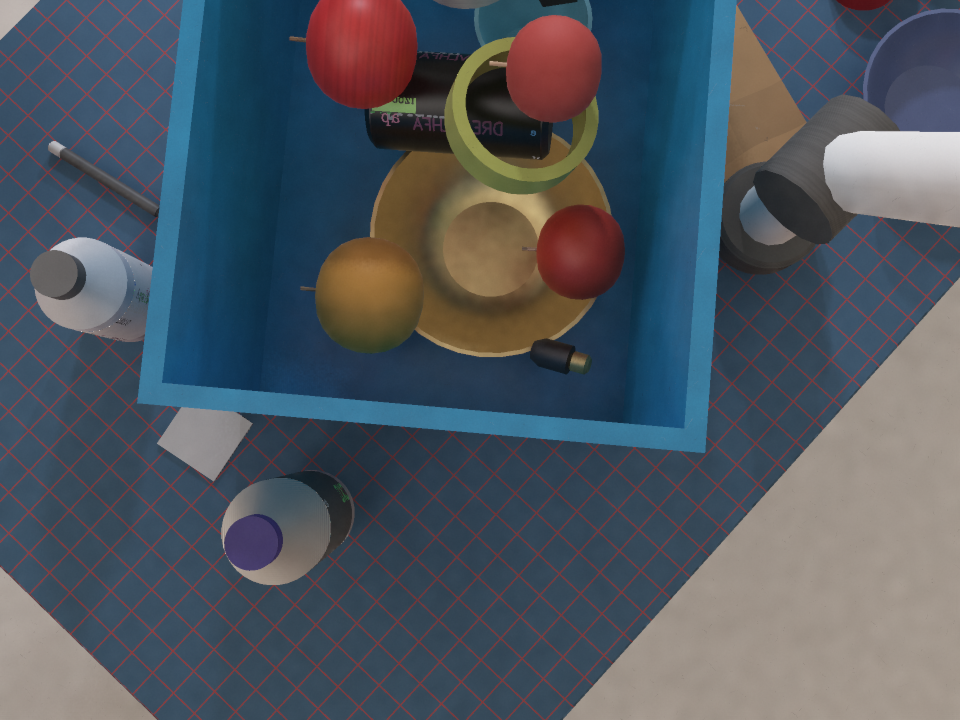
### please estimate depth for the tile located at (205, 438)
27.9 in.

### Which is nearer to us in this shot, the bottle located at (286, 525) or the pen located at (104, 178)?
The bottle.

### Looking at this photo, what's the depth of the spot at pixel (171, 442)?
27.9 in.

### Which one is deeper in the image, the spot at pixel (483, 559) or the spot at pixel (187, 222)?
The spot at pixel (483, 559).

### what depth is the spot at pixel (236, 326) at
24.8 in.

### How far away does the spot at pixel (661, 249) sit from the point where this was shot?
23.9 in.

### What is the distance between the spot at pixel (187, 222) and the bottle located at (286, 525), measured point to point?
7.1 in.

